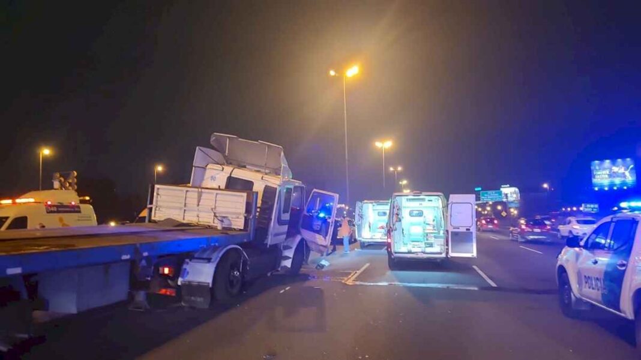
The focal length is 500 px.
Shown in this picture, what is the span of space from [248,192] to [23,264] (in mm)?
6430

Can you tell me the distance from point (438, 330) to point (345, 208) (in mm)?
19852

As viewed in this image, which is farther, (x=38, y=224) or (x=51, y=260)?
(x=38, y=224)

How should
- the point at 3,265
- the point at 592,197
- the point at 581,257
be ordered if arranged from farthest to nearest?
1. the point at 592,197
2. the point at 581,257
3. the point at 3,265

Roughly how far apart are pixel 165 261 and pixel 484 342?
5.58 metres

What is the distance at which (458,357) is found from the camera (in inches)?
250

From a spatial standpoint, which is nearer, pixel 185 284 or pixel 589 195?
pixel 185 284

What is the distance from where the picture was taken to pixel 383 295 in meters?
10.8

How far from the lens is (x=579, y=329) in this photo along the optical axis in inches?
312

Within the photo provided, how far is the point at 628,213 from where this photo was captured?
7184mm

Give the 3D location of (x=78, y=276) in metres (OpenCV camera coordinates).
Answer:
(-3.40, 1.36, 7.04)

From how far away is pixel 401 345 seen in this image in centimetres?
691

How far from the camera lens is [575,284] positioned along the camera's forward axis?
27.5 ft

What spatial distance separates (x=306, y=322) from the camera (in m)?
8.34

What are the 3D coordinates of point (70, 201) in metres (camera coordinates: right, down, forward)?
(-8.58, 0.73, 17.16)

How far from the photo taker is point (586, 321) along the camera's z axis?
8.51 metres

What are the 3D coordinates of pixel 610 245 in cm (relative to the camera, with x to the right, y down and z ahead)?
(433, 98, 748)

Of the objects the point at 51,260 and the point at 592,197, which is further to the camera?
the point at 592,197

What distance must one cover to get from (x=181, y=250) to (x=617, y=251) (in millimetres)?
6678

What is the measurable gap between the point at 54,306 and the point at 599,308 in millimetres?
9402

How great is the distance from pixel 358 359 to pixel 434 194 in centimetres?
984

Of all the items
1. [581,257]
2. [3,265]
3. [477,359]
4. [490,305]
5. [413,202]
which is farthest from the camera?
[413,202]

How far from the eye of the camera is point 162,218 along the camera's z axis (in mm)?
12031
